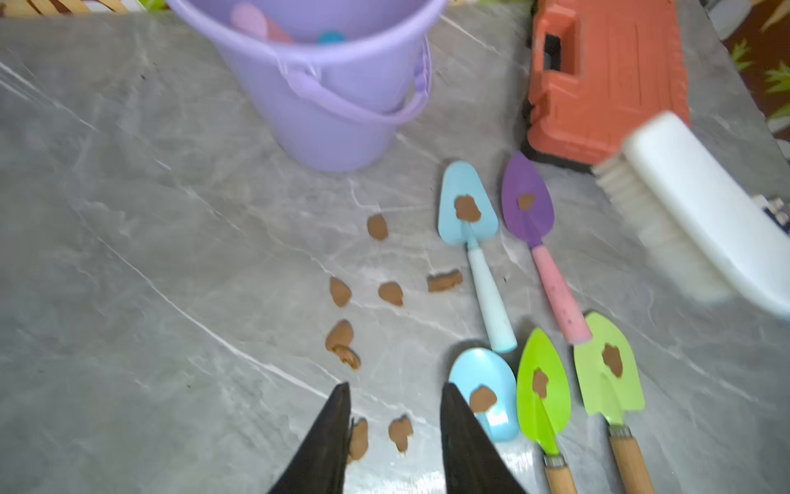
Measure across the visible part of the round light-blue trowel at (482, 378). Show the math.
True span ≈ 9.0 cm
Opposite edges: (463, 352), (519, 428)
Span in pixels = √((519 - 463)² + (428 - 352)²) = 94 px
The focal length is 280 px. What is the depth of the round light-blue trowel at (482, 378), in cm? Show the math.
Distance = focal length × true span / span in pixels = 280 × 9.0 / 94 = 26.8 cm
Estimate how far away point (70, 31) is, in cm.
35.1
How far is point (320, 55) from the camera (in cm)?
15.7
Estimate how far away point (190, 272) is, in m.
0.291
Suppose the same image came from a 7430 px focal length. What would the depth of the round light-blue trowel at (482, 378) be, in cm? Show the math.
Distance = focal length × true span / span in pixels = 7430 × 9.0 / 94 = 711.4 cm
